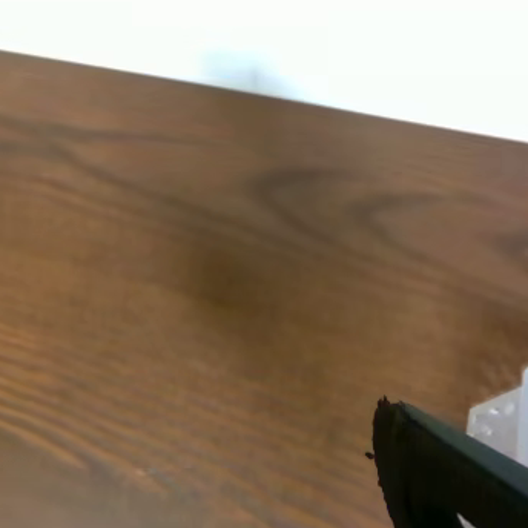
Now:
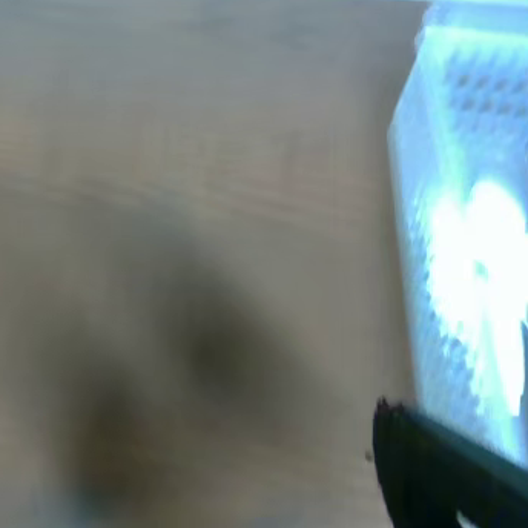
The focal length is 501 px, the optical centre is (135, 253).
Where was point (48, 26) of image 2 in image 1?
[77, 209]
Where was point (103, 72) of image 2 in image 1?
[130, 294]
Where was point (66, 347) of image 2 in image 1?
out of view
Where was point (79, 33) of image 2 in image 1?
[110, 223]
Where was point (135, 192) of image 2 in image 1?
[142, 491]
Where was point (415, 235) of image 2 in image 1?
out of view
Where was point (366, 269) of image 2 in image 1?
out of view
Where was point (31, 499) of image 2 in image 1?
out of view
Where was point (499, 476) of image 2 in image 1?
on the gripper
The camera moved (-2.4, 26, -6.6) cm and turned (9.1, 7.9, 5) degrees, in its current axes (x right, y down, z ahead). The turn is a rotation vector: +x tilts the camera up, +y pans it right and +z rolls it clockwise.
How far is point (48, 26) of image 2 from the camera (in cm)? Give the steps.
In image 1: (77, 209)
Lens distortion: small
Corrected for the turn = (77, 209) rotated by (-9.1, -7.9, -5) degrees = (5, 297)
Parallax in y = 297 - 26 = 271 px
Pixels from centre = 297 - 253 = 44 px
Depth = (focal length × move down - pixels from centre × move ahead) / parallax = (501 × 26 - 44 × (-6.6)) / 271 = (13026 - (-290.4)) / 271 = 13316.4 / 271 = 49.1 cm
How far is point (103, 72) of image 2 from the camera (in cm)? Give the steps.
In image 1: (130, 294)
Lens distortion: small
Corrected for the turn = (130, 294) rotated by (-9.1, -7.9, -5) degrees = (67, 380)
Parallax in y = 380 - 72 = 308 px
Pixels from centre = 380 - 253 = 127 px
Depth = (focal length × move down - pixels from centre × move ahead) / parallax = (501 × 26 - 127 × (-6.6)) / 308 = (13026 - (-838.2)) / 308 = 13864.2 / 308 = 45.0 cm
